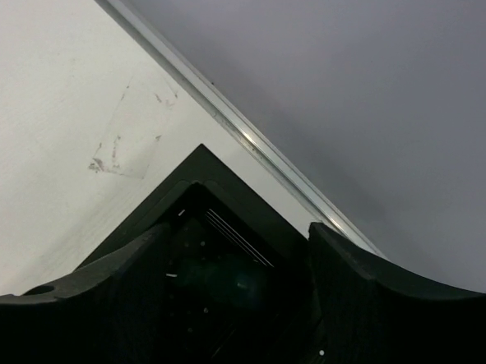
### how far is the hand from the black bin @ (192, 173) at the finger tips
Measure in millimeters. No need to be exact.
About 35 mm

